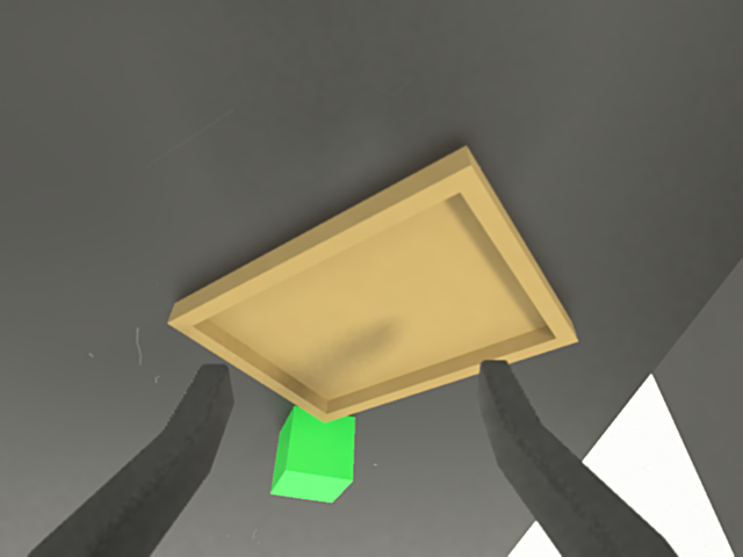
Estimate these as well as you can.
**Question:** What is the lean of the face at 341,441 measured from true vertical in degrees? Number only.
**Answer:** 0

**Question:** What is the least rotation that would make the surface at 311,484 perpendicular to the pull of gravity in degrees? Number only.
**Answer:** 0

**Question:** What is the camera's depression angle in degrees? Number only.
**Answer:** 43

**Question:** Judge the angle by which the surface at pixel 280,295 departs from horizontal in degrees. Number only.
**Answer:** 0

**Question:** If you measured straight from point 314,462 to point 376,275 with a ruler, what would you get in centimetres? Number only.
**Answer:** 13

